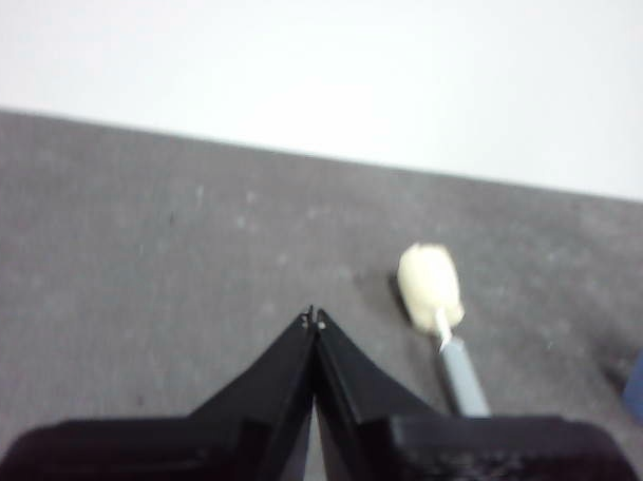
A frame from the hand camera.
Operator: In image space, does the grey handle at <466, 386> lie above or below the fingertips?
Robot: below
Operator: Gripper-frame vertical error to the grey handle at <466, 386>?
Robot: down 16.8 cm
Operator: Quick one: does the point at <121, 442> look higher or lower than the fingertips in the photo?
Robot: lower
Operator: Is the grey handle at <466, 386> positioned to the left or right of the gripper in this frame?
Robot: right
